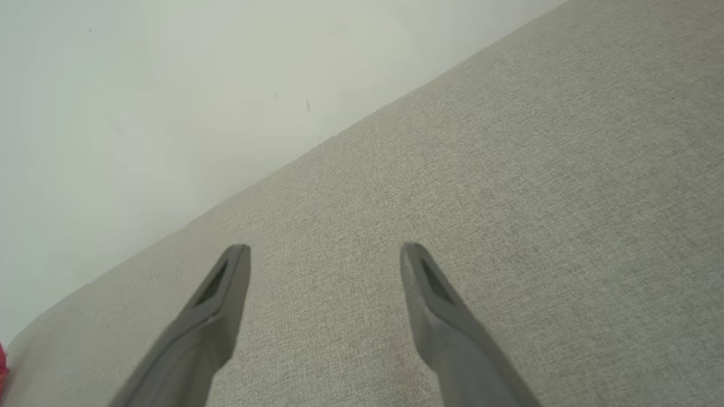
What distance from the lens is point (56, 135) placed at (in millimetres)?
531

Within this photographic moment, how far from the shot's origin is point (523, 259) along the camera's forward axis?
0.193 meters

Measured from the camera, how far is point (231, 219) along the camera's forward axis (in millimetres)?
380

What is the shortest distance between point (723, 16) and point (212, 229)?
1.452 feet

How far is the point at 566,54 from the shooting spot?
302 millimetres

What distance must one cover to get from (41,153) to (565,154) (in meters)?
0.691

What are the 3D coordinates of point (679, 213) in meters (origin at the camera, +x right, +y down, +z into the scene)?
(0.142, 0.005, 0.175)

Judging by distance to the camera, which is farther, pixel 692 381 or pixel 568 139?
pixel 568 139

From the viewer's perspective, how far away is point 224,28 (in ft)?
1.564

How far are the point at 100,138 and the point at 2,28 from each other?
0.175 metres

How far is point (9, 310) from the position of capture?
72.7cm

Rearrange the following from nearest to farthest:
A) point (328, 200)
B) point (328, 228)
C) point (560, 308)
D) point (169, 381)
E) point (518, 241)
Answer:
point (169, 381) → point (560, 308) → point (518, 241) → point (328, 228) → point (328, 200)

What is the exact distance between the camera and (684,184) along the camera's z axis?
0.183 metres

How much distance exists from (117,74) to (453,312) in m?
0.577

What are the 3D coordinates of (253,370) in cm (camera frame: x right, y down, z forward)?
(-6.5, 10.1, 22.1)

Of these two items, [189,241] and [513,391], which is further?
[189,241]

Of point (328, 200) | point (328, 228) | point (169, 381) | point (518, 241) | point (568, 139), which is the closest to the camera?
point (169, 381)

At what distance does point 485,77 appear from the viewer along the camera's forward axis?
337 mm

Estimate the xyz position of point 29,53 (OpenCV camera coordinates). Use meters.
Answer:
(-0.439, -0.200, 0.462)

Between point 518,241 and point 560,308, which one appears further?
point 518,241

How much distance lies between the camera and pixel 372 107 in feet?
1.836

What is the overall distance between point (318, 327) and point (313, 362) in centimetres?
2.1

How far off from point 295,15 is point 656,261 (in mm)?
459
